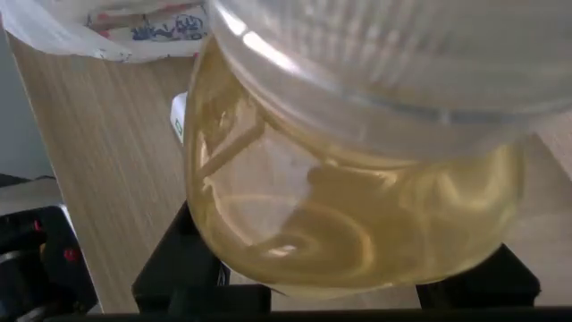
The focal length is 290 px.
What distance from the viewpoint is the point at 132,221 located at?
32.3cm

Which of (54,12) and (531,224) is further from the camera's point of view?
(531,224)

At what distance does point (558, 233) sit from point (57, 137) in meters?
0.605

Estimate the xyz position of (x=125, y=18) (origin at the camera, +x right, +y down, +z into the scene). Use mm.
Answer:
(-223, -196, 403)

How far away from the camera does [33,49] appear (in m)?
0.360

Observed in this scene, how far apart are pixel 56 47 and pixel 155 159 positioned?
16.8cm

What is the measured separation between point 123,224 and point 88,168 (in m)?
0.077

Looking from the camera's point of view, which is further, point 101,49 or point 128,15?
point 128,15

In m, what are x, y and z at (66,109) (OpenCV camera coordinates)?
(-0.262, -0.059, 0.346)

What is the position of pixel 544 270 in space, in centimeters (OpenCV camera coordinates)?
(33.7, 14.6, 37.8)

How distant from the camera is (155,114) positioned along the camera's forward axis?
378 millimetres

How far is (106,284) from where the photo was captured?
29.4cm

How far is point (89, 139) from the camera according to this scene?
13.42 inches

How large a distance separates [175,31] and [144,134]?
0.168 meters

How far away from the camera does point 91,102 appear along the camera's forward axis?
0.358 metres

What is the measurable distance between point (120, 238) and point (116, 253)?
0.052 ft

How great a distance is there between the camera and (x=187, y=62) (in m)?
0.422

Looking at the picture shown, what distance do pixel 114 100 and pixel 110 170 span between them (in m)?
0.094

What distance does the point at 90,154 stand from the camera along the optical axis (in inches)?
13.20

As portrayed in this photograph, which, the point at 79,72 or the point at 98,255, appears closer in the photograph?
the point at 98,255

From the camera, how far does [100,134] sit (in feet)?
1.138
